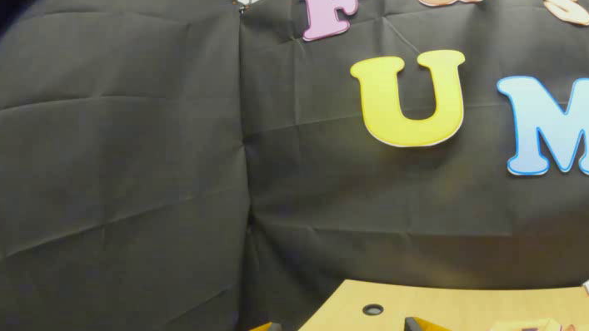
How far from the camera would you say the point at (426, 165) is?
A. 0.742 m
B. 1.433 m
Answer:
A.
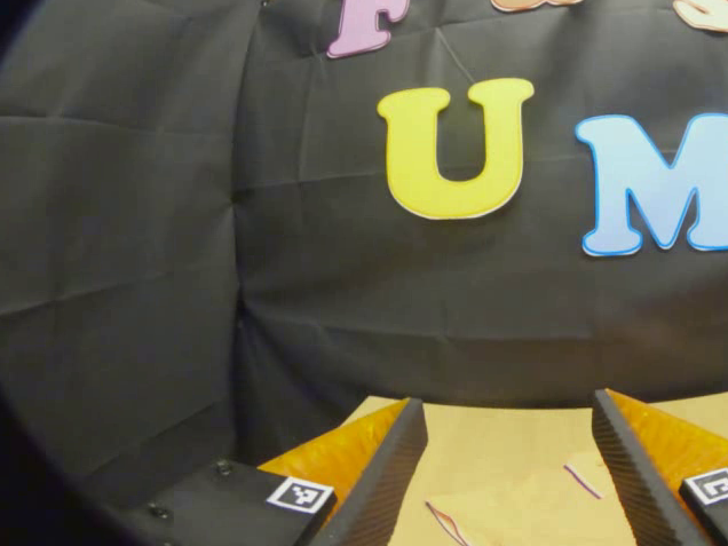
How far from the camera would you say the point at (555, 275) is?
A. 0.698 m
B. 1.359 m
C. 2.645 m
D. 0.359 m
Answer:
A.
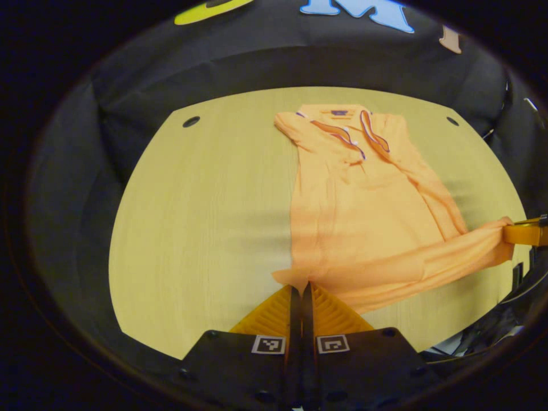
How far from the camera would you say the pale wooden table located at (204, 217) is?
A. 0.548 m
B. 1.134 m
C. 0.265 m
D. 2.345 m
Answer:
C.
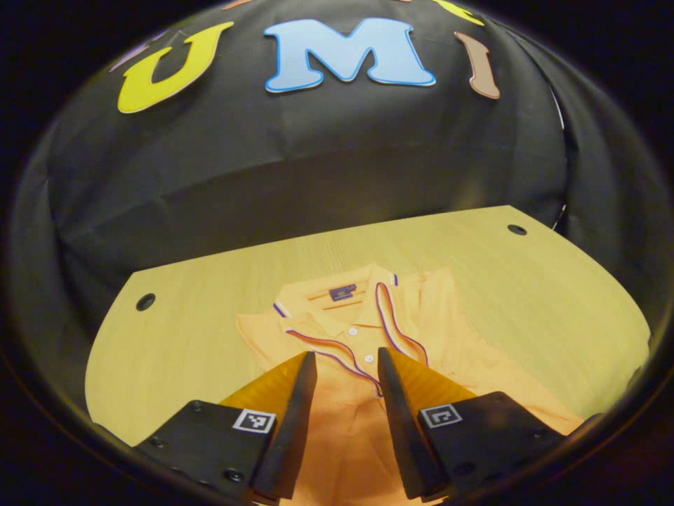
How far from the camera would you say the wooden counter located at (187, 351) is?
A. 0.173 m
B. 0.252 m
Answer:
B.
